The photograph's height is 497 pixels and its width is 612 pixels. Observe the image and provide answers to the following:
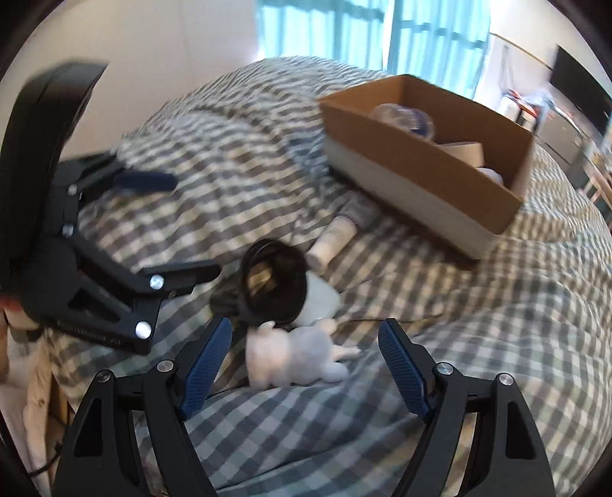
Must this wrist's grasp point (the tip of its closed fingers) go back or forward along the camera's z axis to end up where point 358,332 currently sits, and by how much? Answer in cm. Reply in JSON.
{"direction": "forward", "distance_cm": 5.5}

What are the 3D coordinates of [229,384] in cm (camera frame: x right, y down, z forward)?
(-5.7, 9.5, 15.1)

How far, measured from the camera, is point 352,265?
0.22 meters

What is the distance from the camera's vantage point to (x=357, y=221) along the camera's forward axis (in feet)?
0.76

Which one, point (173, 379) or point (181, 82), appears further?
point (181, 82)

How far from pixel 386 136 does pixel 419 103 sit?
0.19 m

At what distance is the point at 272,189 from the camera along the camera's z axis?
0.789 ft

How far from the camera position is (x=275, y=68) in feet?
1.28

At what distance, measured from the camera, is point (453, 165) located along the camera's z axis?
0.476 feet

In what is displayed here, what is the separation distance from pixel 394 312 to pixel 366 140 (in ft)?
0.52

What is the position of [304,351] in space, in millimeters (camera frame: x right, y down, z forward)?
(-1, 61, 143)

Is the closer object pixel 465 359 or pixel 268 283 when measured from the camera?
pixel 465 359

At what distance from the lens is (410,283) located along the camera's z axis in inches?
7.75

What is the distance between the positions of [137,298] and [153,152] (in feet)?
0.56

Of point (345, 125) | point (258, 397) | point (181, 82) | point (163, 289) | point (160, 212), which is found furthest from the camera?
point (181, 82)

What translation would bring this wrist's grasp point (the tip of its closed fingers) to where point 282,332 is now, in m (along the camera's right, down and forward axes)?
(-0.017, 0.015, 0.023)

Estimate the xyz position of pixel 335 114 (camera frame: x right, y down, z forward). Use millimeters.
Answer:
(29, -140, 202)

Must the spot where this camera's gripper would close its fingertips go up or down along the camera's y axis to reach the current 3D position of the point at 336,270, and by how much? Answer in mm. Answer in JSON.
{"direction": "up", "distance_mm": 24}

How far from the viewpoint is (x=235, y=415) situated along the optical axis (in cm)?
11.4

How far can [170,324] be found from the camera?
136 millimetres

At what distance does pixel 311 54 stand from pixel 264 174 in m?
1.30

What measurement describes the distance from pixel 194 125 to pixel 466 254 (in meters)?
0.32

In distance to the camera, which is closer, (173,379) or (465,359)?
(173,379)

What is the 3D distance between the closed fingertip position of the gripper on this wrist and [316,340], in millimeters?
27

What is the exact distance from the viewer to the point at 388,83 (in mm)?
248

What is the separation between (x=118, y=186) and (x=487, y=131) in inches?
16.39

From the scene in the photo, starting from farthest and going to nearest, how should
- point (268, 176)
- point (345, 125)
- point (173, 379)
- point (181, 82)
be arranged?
point (181, 82) > point (268, 176) > point (345, 125) > point (173, 379)
